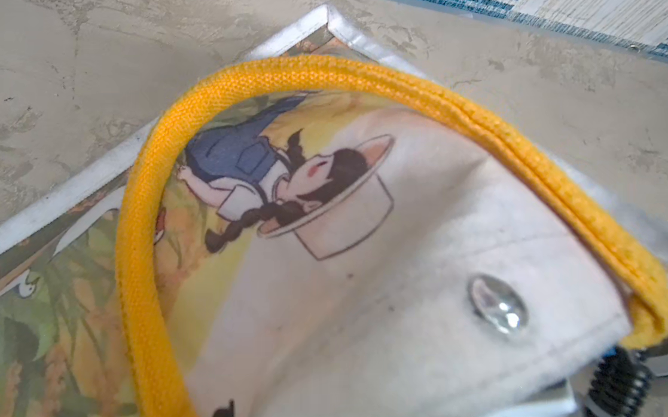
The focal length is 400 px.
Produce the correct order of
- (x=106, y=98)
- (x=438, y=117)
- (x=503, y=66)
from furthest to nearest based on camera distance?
(x=503, y=66)
(x=106, y=98)
(x=438, y=117)

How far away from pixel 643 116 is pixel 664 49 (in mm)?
184

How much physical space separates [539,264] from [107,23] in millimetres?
408

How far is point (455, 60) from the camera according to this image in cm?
52.8

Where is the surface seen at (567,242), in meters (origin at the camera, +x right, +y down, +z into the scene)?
(0.050, 0.007, 0.101)

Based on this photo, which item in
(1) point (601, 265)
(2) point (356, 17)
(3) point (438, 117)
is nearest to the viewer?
(1) point (601, 265)

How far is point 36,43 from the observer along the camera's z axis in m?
0.315

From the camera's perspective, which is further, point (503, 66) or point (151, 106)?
point (503, 66)

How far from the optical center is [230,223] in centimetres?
14.8

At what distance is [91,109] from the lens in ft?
1.023

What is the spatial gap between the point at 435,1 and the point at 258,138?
1.668 feet

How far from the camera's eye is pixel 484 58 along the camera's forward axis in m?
0.549

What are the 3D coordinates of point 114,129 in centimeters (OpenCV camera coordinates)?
(-18.9, -6.3, 31.4)

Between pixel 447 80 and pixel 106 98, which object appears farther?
pixel 447 80

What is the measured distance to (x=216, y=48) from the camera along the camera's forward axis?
0.389 meters

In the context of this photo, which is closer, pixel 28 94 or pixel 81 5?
pixel 28 94

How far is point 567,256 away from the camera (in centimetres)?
9.9

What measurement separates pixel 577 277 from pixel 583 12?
26.98 inches

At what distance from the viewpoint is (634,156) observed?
0.581m

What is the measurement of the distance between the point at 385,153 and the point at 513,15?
0.592 meters

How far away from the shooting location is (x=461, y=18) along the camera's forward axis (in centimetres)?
57.0

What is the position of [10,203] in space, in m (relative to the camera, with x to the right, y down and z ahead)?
(-0.241, -0.004, 0.258)

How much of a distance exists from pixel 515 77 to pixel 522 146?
0.490 m
